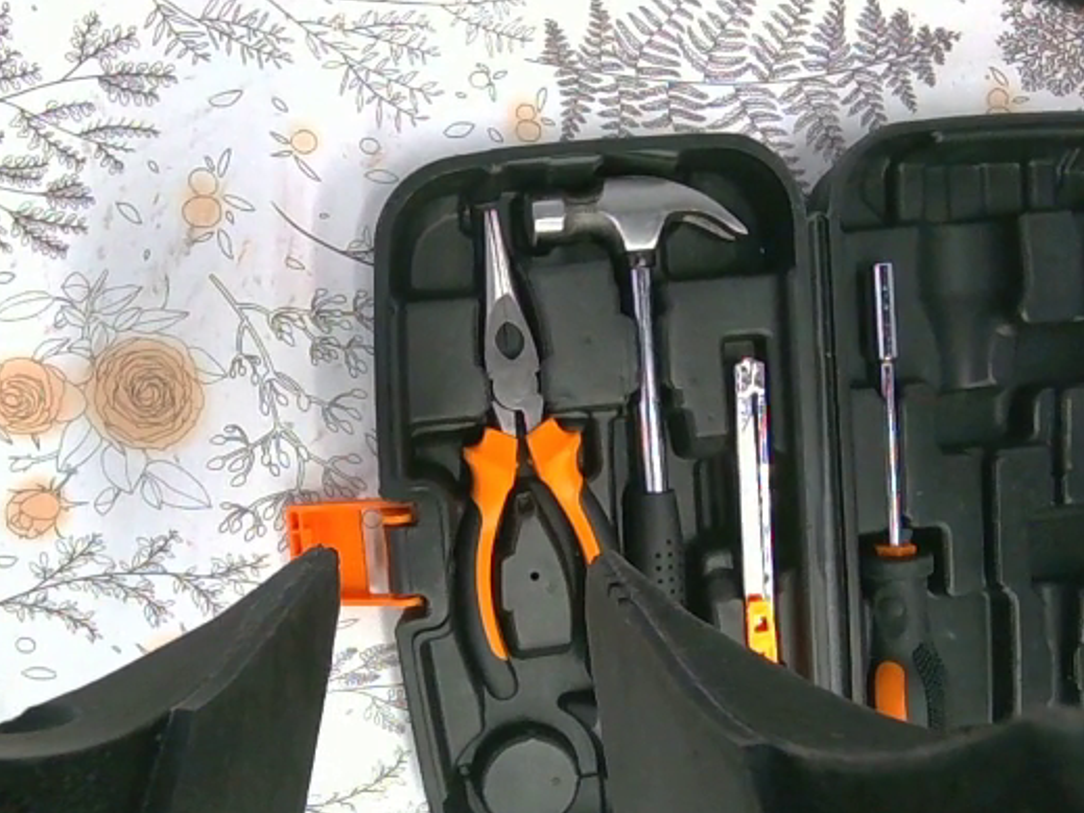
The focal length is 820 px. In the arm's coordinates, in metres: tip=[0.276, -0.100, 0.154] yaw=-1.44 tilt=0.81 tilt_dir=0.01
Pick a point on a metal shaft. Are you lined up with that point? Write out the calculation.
Metal shaft: at (648, 398)
Spot straight below the gripper: (424, 498)
Error right in the picture ≈ 0.076 m
Error up in the picture ≈ 0.032 m
Picture right, in the arm's axes = (cos(yaw), sin(yaw)) = (cos(-1.44), sin(-1.44)) = (0.130, -0.991)
Picture up, in the arm's axes = (-sin(yaw), cos(yaw)) = (0.991, 0.130)
Move = error right · picture right + error up · picture up = 0.076 · (0.130, -0.991) + 0.032 · (0.991, 0.130) = (0.042, -0.071) m
Target = tip + move = (0.276, -0.100) + (0.042, -0.071) = (0.318, -0.171) m
Length of the move = √(0.042² + (-0.071)²) = 0.082 m
Lined up (within 0.02 m)? 0.082 ≥ 0.02, so no
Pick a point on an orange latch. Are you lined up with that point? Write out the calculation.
Orange latch: at (351, 527)
Spot straight below the gripper: (424, 498)
Error right in the picture ≈ -0.024 m
Error up in the picture ≈ -0.012 m
Picture right, in the arm's axes = (cos(yaw), sin(yaw)) = (cos(-1.44), sin(-1.44)) = (0.130, -0.991)
Picture up, in the arm's axes = (-sin(yaw), cos(yaw)) = (0.991, 0.130)
Move = error right · picture right + error up · picture up = -0.024 · (0.130, -0.991) + (-0.012) · (0.991, 0.130) = (-0.015, 0.022) m
Target = tip + move = (0.276, -0.100) + (-0.015, 0.022) = (0.261, -0.078) m
Length of the move = √((-0.015)² + 0.022²) = 0.027 m
Lined up (within 0.02 m)? 0.027 ≥ 0.02, so no
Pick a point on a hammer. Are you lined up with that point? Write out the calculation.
Hammer: at (629, 214)
Spot straight below the gripper: (424, 498)
Error right in the picture ≈ 0.069 m
Error up in the picture ≈ 0.092 m
Picture right, in the arm's axes = (cos(yaw), sin(yaw)) = (cos(-1.44), sin(-1.44)) = (0.130, -0.991)
Picture up, in the arm's axes = (-sin(yaw), cos(yaw)) = (0.991, 0.130)
Move = error right · picture right + error up · picture up = 0.069 · (0.130, -0.991) + 0.092 · (0.991, 0.130) = (0.100, -0.056) m
Target = tip + move = (0.276, -0.100) + (0.100, -0.056) = (0.376, -0.156) m
Length of the move = √(0.100² + (-0.056)²) = 0.115 m
Lined up (within 0.02 m)? 0.115 ≥ 0.02, so no
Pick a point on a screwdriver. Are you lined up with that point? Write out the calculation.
Screwdriver: at (907, 680)
Spot straight below the gripper: (424, 498)
Error right in the picture ≈ 0.171 m
Error up in the picture ≈ -0.067 m
Picture right, in the arm's axes = (cos(yaw), sin(yaw)) = (cos(-1.44), sin(-1.44)) = (0.130, -0.991)
Picture up, in the arm's axes = (-sin(yaw), cos(yaw)) = (0.991, 0.130)
Move = error right · picture right + error up · picture up = 0.171 · (0.130, -0.991) + (-0.067) · (0.991, 0.130) = (-0.044, -0.178) m
Target = tip + move = (0.276, -0.100) + (-0.044, -0.178) = (0.232, -0.278) m
Length of the move = √((-0.044)² + (-0.178)²) = 0.183 m
Lined up (within 0.02 m)? 0.183 ≥ 0.02, so no
